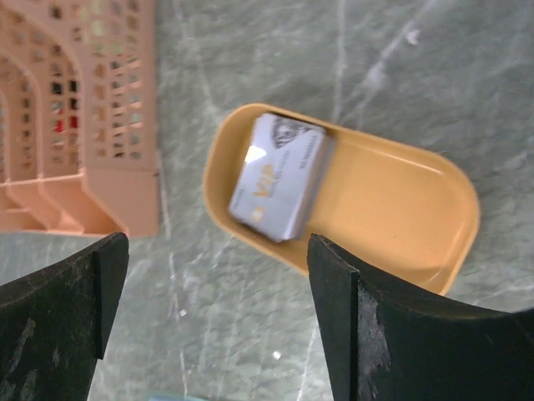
If the robot picked up the orange oval tray at x=395, y=208, it would carry it to the white VIP credit card by moving it to the left in the frame.
The way the white VIP credit card must go, vertically in the frame, to land at the orange oval tray at x=395, y=208 is down.
